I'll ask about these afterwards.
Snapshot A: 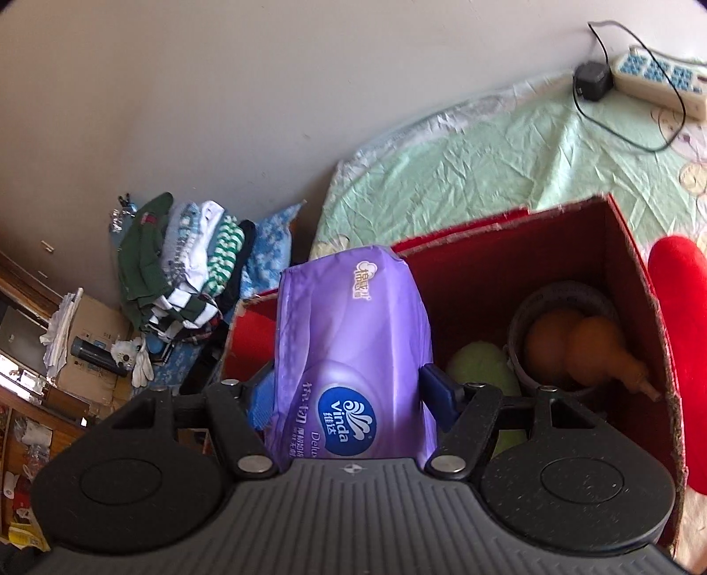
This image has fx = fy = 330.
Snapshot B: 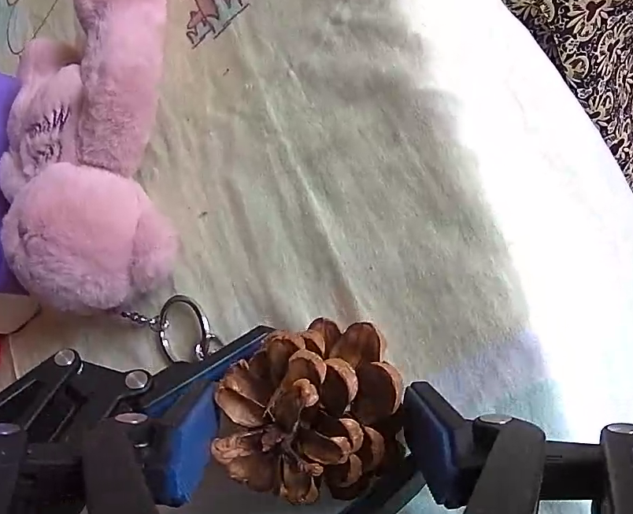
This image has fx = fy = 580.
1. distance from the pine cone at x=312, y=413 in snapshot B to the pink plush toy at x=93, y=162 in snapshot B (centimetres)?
about 13.4 centimeters
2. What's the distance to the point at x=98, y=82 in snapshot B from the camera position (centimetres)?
about 20.0 centimeters
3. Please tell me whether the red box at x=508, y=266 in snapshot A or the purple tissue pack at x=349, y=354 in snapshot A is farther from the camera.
the red box
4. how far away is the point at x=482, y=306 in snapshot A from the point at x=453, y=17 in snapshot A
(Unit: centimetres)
about 40.7 centimeters
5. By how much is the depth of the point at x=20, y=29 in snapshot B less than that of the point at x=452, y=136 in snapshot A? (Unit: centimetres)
9.4 centimeters
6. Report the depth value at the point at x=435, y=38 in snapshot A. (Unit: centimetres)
about 36.5 centimeters
